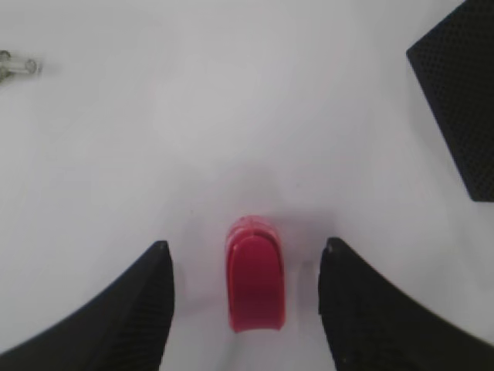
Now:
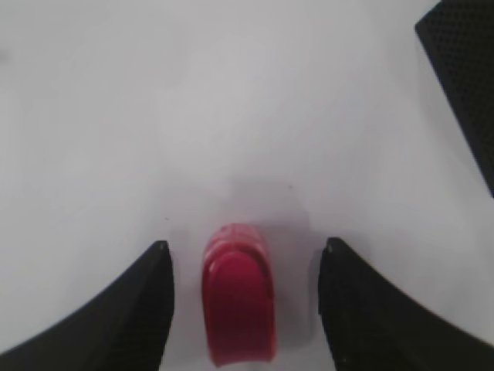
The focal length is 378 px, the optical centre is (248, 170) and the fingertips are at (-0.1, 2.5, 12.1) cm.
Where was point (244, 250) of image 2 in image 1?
[261, 235]
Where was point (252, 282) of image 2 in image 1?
[267, 260]
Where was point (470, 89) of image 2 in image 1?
[451, 107]
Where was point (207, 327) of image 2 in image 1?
[229, 298]
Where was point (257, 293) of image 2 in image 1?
[271, 270]
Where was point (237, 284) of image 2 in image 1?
[255, 263]
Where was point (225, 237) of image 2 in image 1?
[244, 225]
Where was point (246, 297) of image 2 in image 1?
[262, 273]
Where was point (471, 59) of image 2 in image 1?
[451, 82]
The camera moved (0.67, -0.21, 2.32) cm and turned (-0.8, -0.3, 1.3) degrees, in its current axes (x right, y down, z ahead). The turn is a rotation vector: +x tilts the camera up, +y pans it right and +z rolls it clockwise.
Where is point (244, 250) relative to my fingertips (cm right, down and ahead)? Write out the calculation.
Same point in image 1: (261, 235)
Lens distortion: small
With the camera's turn undone = (261, 235) rotated by (0.8, 0.3, -1.3) degrees = (264, 229)
Parallax in y = 229 − 250 = -21 px
Pixels from centre = 229 − 170 = 59 px
Depth = (focal length × move down − pixels from centre × move ahead) ÷ parallax = (378 × (-0.21) − 59 × 2.32) ÷ (-21) = (-79.38 − 136.88) ÷ (-21) = -216.26 ÷ (-21) = 10.3 cm
Right of the camera = (x − centre x) × depth ÷ focal length = (244 − 248) × 10.3 ÷ 378 = -0.1 cm
Down from the camera = (y − centre y) × depth ÷ focal length = (250 − 170) × 10.3 ÷ 378 = 2.2 cm
Offset = (right, down, depth) − fingertips = (-0.1, 2.2, 10.3) − (-0.1, 2.5, 12.1) = (0.0, -0.3, -1.8) cm
Between the fingers? maybe
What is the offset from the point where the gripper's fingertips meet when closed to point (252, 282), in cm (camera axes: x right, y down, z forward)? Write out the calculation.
Same point in image 1: (267, 260)
Lens distortion: small
With the camera's turn undone = (267, 260) rotated by (0.8, 0.3, -1.3) degrees = (271, 254)
Parallax in y = 254 − 282 = -28 px
Pixels from centre = 254 − 170 = 84 px
Depth = (focal length × move down − pixels from centre × move ahead) ÷ parallax = (378 × (-0.21) − 84 × 2.32) ÷ (-28) = (-79.38 − 194.88) ÷ (-28) = -274.26 ÷ (-28) = 9.8 cm
Right of the camera = (x − centre x) × depth ÷ focal length = (252 − 248) × 9.8 ÷ 378 = 0.1 cm
Down from the camera = (y − centre y) × depth ÷ focal length = (282 − 170) × 9.8 ÷ 378 = 2.9 cm
Offset = (right, down, depth) − fingertips = (0.1, 2.9, 9.8) − (-0.1, 2.5, 12.1) = (0.2, 0.4, -2.3) cm
Between the fingers? yes
